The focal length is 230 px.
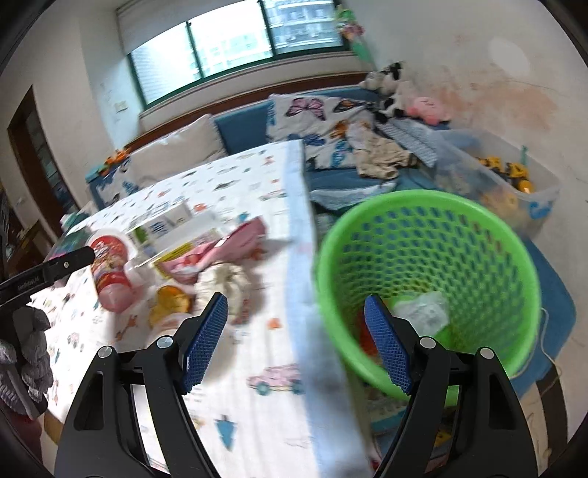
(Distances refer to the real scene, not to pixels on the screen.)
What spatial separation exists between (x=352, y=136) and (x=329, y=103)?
24.8 centimetres

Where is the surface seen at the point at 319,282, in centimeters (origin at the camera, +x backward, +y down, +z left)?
(-20.9, 4.3, -2.2)

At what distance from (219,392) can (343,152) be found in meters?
1.060

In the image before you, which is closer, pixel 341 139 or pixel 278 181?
pixel 278 181

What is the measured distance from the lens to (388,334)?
0.083m

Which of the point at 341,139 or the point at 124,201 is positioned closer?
the point at 124,201

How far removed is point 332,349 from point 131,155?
59.79 inches

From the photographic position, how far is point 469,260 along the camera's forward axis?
27.0cm

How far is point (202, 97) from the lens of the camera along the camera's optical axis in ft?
5.123

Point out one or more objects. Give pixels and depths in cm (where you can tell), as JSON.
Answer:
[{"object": "green basket", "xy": [426, 206], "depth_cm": 28.2}, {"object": "clear toy bin", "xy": [515, 184]}, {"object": "crumpled white wad", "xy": [228, 283], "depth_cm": 19.8}]

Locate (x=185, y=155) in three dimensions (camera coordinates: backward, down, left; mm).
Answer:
(-1089, -451, 611)

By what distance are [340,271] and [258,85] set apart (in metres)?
1.892

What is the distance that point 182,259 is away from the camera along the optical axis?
0.687 feet

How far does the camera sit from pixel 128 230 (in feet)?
0.903

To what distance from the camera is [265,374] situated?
16.3 centimetres

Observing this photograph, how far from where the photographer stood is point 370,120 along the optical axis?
3.547ft

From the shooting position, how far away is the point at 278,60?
4.919ft

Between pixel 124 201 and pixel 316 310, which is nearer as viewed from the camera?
pixel 316 310
